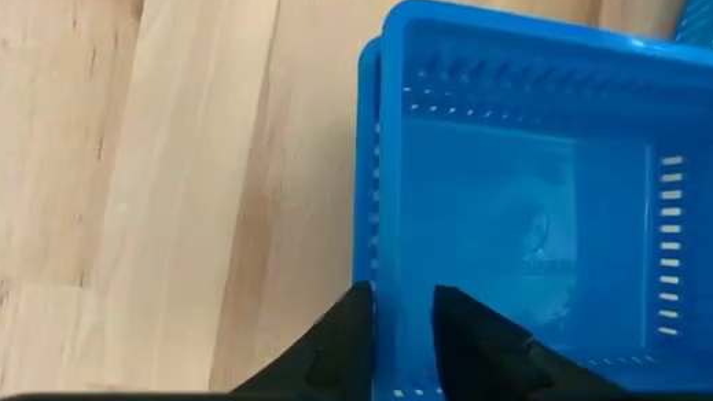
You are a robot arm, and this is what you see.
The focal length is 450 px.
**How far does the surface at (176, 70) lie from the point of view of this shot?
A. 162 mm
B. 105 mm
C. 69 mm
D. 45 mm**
A. 162 mm

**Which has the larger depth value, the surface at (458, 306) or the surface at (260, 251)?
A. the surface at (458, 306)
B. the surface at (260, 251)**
B. the surface at (260, 251)

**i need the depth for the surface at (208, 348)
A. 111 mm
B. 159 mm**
B. 159 mm

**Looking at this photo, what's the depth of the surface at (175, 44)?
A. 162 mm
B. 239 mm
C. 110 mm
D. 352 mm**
A. 162 mm

